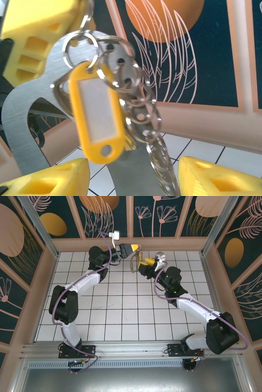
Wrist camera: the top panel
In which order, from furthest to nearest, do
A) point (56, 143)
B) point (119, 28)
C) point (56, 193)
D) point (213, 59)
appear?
point (56, 143) → point (119, 28) → point (213, 59) → point (56, 193)

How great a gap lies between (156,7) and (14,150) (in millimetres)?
491

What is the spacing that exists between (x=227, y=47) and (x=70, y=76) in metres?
0.433

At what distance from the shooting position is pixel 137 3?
1.708ft

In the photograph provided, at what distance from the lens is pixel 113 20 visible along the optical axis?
1.994 feet

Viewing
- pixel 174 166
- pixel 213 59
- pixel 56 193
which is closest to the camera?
pixel 56 193

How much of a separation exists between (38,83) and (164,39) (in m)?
0.473

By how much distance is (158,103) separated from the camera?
0.651 m

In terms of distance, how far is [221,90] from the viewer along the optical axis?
18.95 inches

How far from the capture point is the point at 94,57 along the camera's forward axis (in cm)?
8.6

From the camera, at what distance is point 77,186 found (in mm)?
75

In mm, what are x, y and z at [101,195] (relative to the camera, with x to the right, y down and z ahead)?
(-79, 263, 495)

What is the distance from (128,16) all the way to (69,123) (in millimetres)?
491

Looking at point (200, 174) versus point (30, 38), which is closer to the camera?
point (200, 174)

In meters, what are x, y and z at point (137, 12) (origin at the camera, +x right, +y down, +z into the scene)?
(0.017, -0.247, 0.536)

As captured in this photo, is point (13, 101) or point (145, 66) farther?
point (145, 66)

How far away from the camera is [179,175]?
9.1cm

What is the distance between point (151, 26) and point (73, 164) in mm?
509

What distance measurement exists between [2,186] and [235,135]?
22.20 inches

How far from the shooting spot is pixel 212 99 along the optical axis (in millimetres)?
510

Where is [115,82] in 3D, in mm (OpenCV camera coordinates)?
(-7, -7, 87)

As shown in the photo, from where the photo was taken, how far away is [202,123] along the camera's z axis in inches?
22.33

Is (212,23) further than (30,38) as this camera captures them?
Yes
